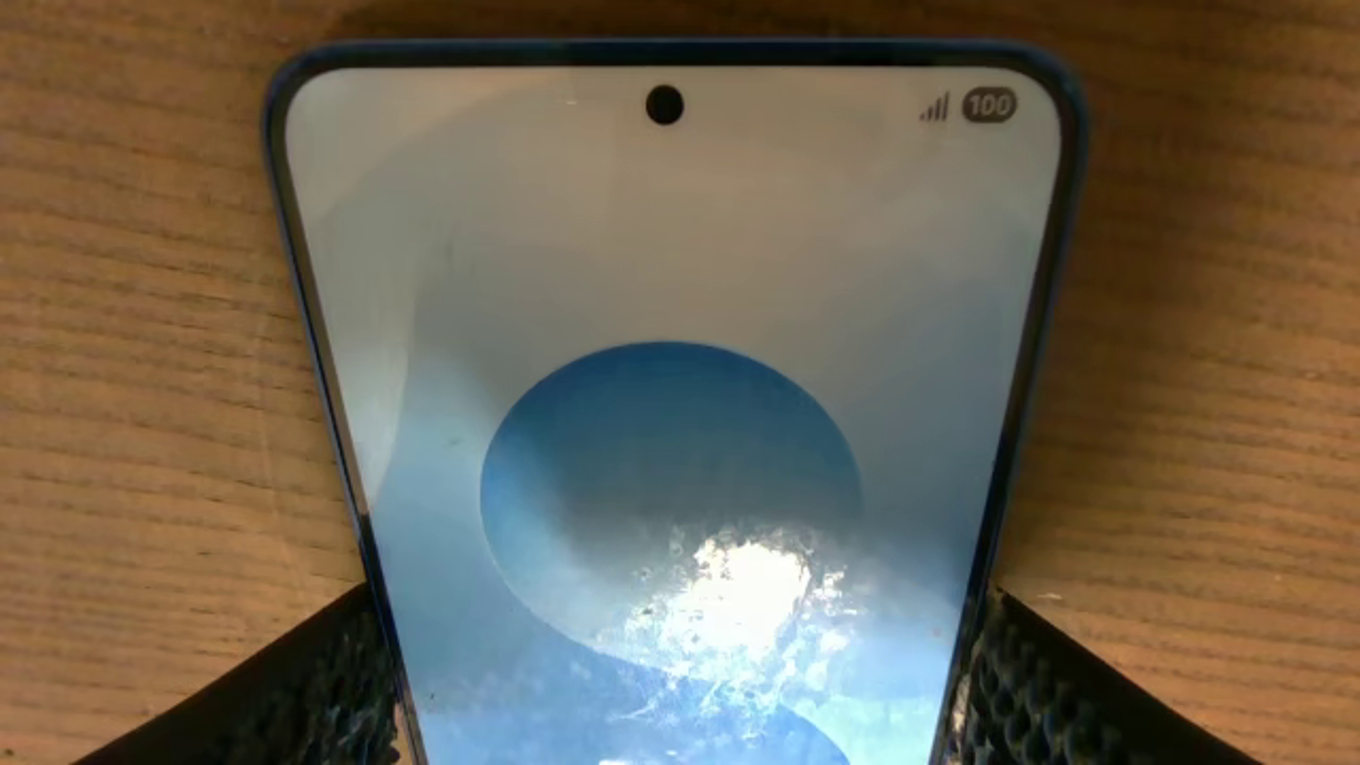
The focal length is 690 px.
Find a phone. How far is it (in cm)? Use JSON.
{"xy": [676, 256], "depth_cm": 6.5}
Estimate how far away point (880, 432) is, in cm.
7.1
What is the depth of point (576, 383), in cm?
7.0
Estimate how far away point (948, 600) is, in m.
0.080
